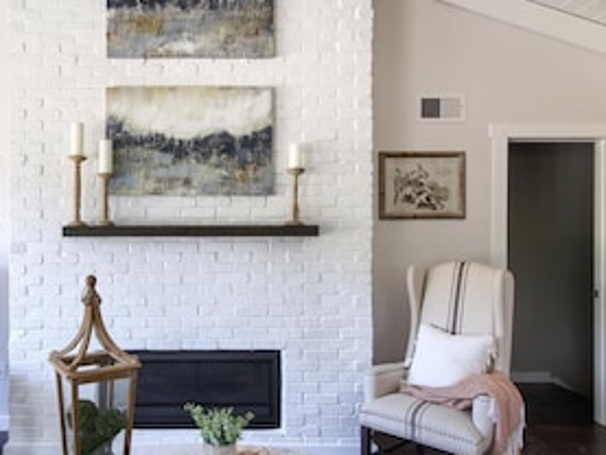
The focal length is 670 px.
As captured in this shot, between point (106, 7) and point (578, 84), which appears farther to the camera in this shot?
point (578, 84)

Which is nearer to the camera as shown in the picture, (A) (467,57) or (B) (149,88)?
(B) (149,88)

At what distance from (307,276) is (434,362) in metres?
0.81

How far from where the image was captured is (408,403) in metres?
3.60

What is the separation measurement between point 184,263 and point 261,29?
57.0 inches

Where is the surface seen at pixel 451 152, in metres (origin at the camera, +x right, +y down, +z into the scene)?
(0.91, -0.49, 4.65)

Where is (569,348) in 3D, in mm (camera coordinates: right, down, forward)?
(2074, 984, 6049)

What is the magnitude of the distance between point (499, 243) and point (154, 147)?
2.33 m

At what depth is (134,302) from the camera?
3794 millimetres

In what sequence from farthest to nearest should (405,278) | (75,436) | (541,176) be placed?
1. (541,176)
2. (405,278)
3. (75,436)

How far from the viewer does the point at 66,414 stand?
7.22 ft

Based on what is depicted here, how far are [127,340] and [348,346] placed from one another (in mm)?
1296

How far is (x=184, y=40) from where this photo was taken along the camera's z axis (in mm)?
3868

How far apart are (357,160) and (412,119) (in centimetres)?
72

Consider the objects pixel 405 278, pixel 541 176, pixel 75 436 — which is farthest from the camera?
pixel 541 176

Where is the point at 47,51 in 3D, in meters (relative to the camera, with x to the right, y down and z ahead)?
(-1.49, -1.04, 3.67)

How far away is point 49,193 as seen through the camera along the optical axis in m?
3.68

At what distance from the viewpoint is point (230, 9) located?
154 inches

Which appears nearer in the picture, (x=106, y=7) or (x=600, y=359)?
(x=106, y=7)

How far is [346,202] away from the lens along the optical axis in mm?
4071

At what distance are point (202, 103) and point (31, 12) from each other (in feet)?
3.74

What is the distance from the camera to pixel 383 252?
456 cm

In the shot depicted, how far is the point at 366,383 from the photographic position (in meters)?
3.75
